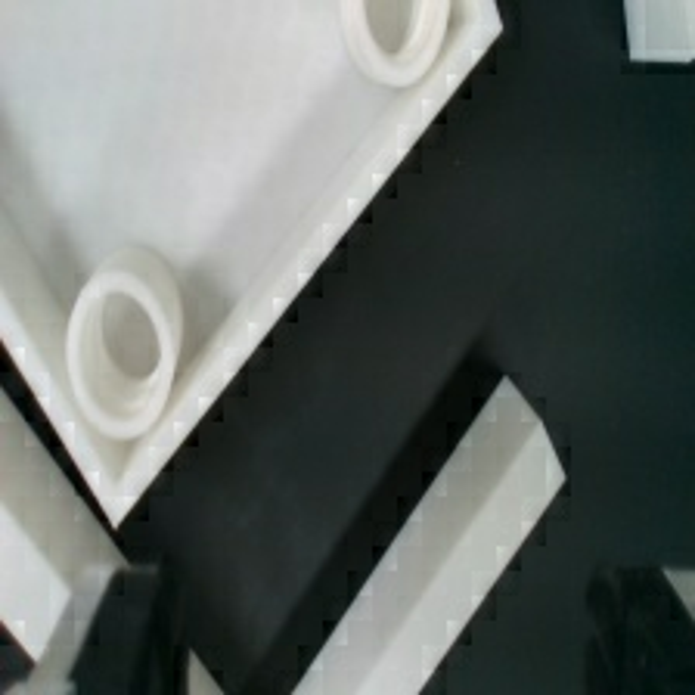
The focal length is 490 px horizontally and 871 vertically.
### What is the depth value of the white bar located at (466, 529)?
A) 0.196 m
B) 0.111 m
A) 0.196 m

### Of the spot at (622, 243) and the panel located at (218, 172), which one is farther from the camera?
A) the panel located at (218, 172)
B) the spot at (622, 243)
B) the spot at (622, 243)

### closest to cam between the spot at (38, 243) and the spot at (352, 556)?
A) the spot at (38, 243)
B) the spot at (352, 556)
A) the spot at (38, 243)

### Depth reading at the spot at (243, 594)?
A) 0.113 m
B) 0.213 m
B) 0.213 m

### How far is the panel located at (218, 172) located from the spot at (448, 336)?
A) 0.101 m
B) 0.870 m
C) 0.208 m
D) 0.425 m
A) 0.101 m

